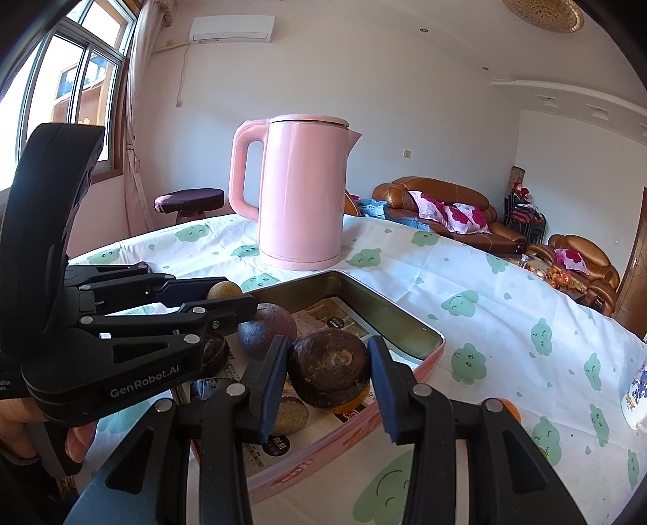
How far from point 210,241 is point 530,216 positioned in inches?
158.59

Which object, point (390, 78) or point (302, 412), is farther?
point (390, 78)

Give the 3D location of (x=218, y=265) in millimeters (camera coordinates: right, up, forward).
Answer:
(-163, 20, 353)

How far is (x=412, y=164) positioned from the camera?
2631 millimetres

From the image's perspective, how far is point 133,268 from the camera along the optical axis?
133 millimetres

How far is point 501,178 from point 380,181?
2.462 m

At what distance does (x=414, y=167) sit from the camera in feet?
8.707

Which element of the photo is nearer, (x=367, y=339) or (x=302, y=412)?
(x=302, y=412)

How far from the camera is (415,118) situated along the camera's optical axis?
2349 mm

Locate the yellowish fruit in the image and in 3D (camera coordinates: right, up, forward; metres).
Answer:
(224,290), at (-0.067, -0.008, 0.153)

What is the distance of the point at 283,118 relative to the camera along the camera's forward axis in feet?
0.930

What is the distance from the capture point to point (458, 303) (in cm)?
31.6

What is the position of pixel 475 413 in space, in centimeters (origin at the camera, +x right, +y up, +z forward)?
(5.2, -4.7, 6.5)

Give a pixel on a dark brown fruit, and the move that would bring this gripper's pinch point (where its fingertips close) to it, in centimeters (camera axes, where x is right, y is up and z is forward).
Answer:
(329,369), offset (0.0, -0.4, -2.5)

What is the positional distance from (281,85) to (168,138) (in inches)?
46.39

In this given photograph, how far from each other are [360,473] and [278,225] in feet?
1.051

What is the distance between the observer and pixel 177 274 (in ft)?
1.037

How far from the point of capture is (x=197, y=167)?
192.8cm

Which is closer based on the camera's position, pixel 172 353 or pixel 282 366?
pixel 172 353
